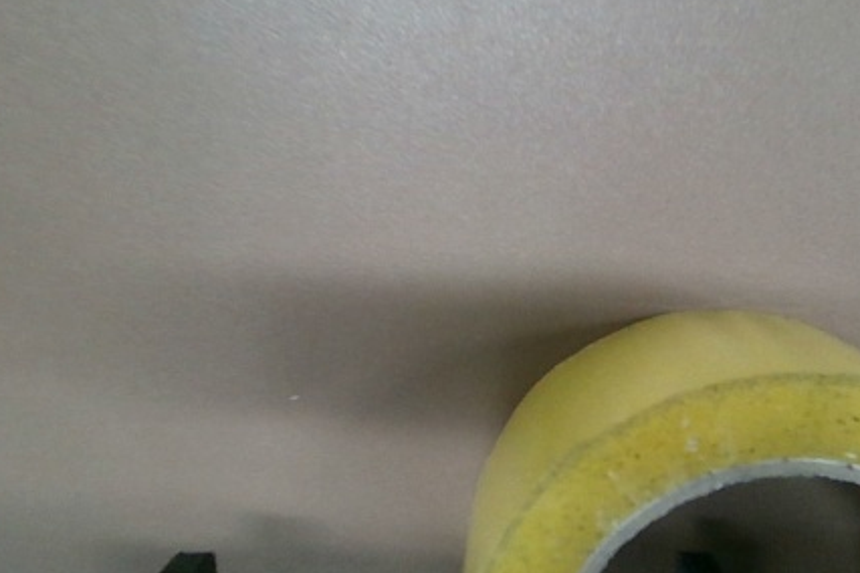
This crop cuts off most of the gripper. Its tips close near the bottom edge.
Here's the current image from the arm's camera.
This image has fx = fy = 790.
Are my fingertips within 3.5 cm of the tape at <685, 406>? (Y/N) N
